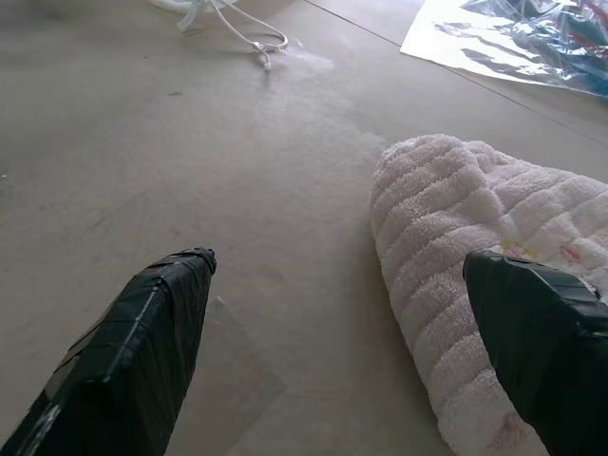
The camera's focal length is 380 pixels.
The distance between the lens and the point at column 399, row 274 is 14.1 centimeters.
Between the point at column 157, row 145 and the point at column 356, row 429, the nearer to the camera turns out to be the point at column 356, row 429.
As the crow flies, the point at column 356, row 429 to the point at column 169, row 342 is 8.2 centimeters.
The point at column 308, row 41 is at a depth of 30.0 centimeters.
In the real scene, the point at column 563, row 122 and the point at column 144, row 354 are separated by 35.2 centimeters, point to point.
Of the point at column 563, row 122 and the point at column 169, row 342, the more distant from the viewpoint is the point at column 563, row 122.
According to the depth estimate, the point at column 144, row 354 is 6.1 centimeters from the camera.
